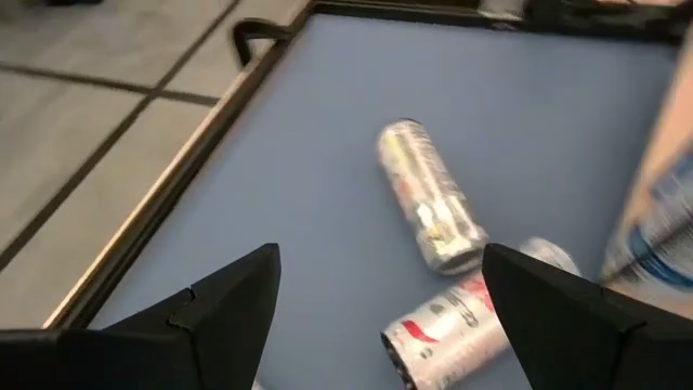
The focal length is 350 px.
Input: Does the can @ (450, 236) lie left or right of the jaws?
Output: right
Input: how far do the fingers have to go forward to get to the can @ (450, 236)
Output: ~16.8 cm
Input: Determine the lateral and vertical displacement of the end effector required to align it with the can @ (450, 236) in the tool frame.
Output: 7.4 cm to the right, 7.6 cm down
